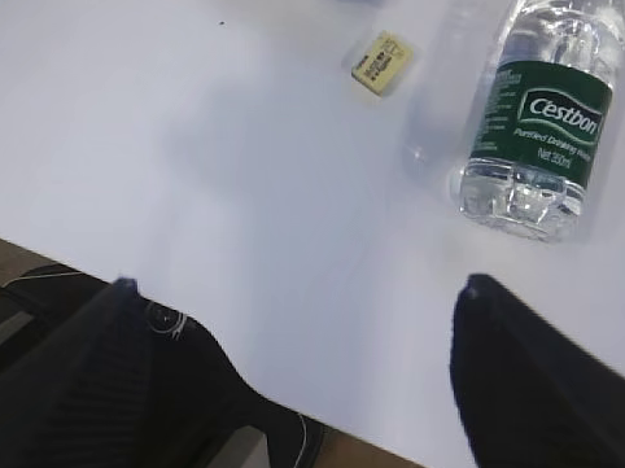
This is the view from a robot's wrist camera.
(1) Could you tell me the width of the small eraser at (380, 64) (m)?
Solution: The small eraser at (380, 64): about 0.022 metres.
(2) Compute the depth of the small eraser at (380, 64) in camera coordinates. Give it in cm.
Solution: About 37.2 centimetres from the camera.
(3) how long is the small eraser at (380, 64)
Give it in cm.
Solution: Looks like 3.3 centimetres.
